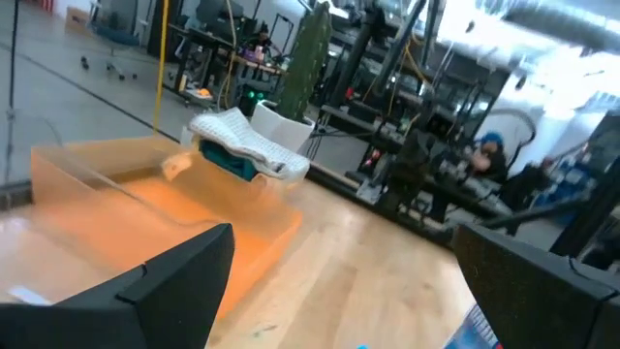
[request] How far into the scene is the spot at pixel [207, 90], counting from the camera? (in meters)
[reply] 3.770 meters
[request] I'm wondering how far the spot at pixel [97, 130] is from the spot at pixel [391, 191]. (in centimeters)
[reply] 225.9 centimeters
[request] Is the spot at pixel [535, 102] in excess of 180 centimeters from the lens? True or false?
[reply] True
